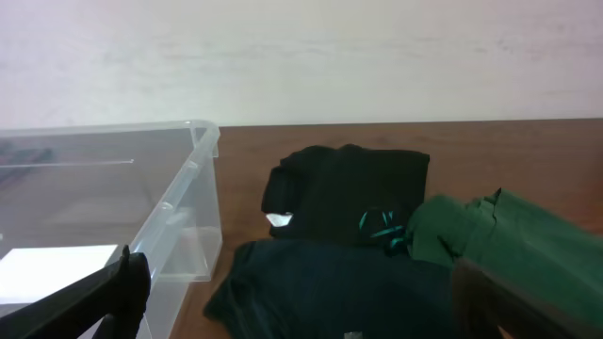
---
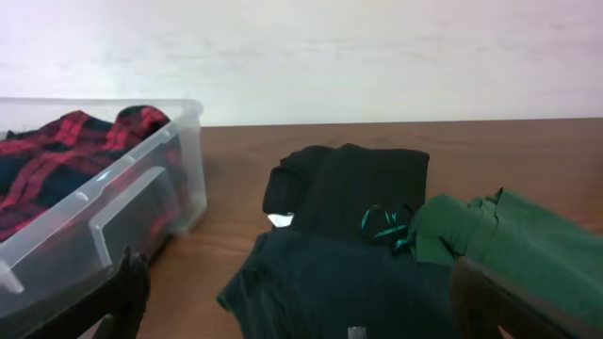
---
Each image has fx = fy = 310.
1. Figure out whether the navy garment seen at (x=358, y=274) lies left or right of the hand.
right
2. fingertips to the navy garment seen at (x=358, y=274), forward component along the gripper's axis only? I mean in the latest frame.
approx. 11.8 centimetres
